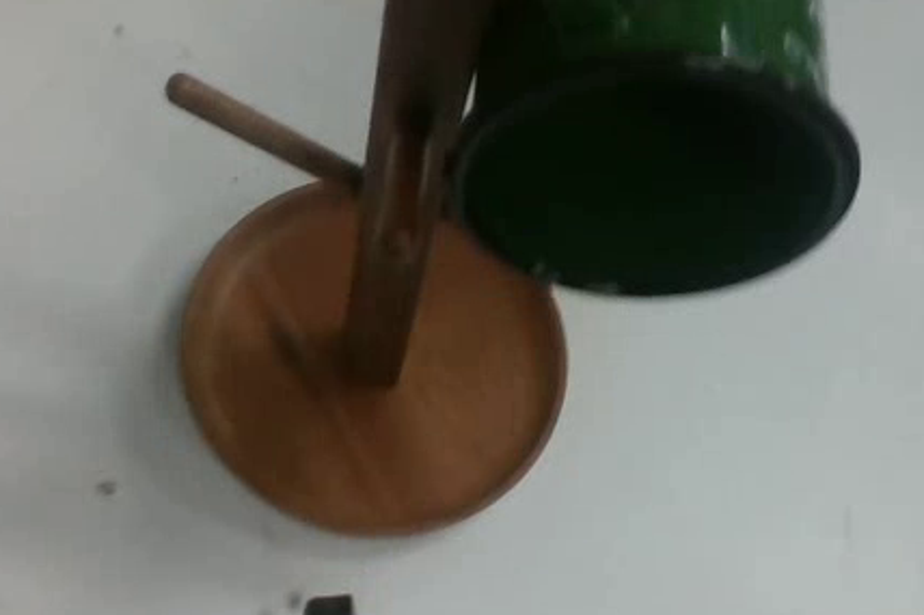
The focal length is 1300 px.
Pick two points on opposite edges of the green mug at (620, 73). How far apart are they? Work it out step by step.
Actual size ≈ 7.4 cm
Edge pixels: (479, 61), (825, 92)
Size in pixels = √((825 − 479)² + (92 − 61)²) = 347 px
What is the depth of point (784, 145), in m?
0.297
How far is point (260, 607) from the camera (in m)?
0.485
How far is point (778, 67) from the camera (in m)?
0.270
